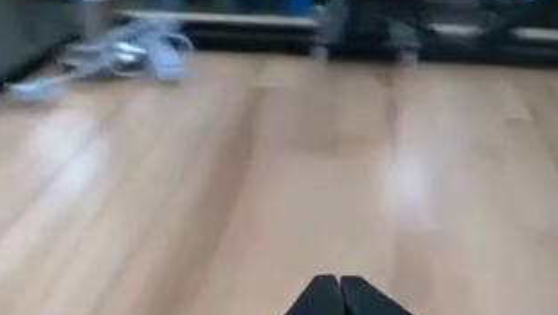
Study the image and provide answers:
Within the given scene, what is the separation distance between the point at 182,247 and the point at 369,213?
0.132 m

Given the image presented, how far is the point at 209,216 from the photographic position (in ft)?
1.317

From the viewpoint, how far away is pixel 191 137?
51.7 cm

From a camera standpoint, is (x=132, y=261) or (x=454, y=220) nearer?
(x=132, y=261)

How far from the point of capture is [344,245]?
1.217ft

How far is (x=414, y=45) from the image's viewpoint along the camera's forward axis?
28.00 inches

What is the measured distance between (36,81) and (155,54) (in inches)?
5.12

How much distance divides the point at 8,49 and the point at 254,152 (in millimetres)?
3341

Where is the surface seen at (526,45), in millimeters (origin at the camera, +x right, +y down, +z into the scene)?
(301, -135, 715)

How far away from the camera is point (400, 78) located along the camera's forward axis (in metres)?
0.661

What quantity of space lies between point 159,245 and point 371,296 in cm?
29.4

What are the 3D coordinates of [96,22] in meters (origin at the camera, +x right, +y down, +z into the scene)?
(-0.199, -0.146, 0.650)

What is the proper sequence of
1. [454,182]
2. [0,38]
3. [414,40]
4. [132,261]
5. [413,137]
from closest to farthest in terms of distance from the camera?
[132,261] < [454,182] < [413,137] < [414,40] < [0,38]

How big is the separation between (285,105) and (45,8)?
1.789m

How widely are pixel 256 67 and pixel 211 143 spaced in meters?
0.205

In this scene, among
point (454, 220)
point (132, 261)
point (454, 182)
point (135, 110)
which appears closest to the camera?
point (132, 261)

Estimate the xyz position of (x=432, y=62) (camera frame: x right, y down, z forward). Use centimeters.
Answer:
(18.7, -11.5, 71.4)

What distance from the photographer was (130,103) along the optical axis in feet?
1.921

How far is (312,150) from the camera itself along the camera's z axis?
497mm

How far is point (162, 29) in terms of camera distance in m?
0.676

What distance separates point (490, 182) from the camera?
1.466 ft

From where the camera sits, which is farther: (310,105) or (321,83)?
(321,83)

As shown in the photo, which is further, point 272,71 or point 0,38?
point 0,38
